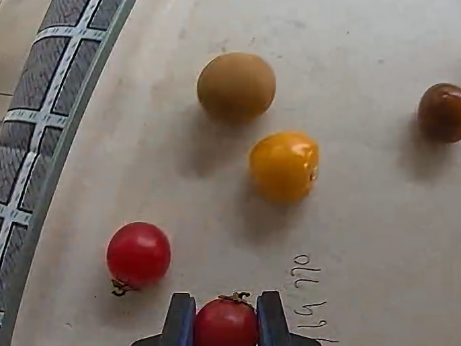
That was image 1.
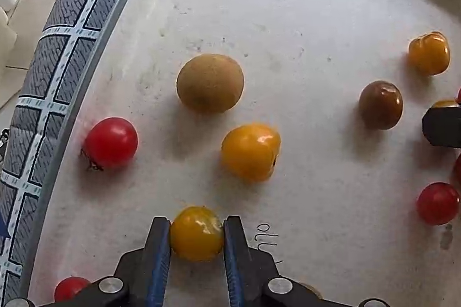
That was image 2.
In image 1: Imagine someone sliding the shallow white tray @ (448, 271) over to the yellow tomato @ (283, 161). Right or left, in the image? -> Left
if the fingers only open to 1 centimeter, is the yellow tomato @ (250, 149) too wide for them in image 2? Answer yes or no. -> Yes
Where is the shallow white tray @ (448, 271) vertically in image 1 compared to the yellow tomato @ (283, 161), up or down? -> Down
